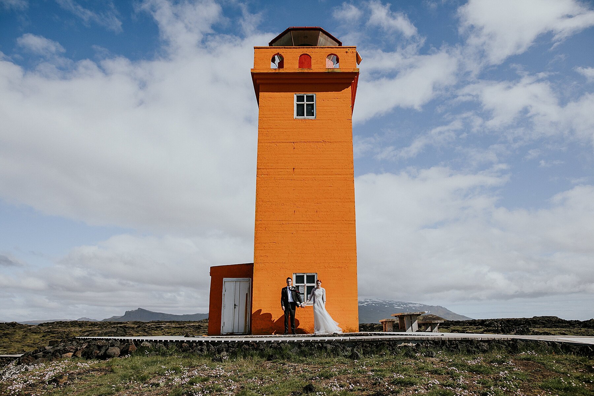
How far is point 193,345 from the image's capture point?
1157 cm

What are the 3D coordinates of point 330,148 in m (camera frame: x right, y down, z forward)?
(1.46, -2.14, 16.97)

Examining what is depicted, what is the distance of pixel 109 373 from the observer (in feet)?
33.0

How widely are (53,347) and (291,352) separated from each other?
855 cm

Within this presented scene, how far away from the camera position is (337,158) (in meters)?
16.8

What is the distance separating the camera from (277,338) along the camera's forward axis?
39.0ft

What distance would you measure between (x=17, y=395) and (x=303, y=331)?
29.9 feet

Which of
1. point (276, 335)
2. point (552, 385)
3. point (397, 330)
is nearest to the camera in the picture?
point (552, 385)

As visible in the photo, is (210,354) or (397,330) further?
(397,330)

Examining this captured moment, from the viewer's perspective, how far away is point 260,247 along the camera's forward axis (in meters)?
16.0

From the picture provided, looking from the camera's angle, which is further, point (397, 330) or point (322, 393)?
point (397, 330)

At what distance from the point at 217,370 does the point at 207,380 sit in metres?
0.72

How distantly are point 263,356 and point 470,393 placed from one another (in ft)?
17.5

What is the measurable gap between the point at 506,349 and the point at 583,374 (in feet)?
7.67

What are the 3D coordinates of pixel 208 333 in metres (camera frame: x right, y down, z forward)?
(-3.99, 6.11, 17.78)

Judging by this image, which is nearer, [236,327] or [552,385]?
[552,385]

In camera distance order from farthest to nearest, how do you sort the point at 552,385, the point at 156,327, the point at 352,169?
1. the point at 156,327
2. the point at 352,169
3. the point at 552,385

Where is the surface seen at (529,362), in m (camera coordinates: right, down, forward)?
(5.35, 3.79, 9.07)

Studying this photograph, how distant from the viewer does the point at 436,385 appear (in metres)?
7.73

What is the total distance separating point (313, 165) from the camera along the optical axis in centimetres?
1681

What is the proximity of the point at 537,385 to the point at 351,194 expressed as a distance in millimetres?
9897

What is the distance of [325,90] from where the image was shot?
58.2 ft

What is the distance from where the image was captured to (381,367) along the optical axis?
9.11 metres
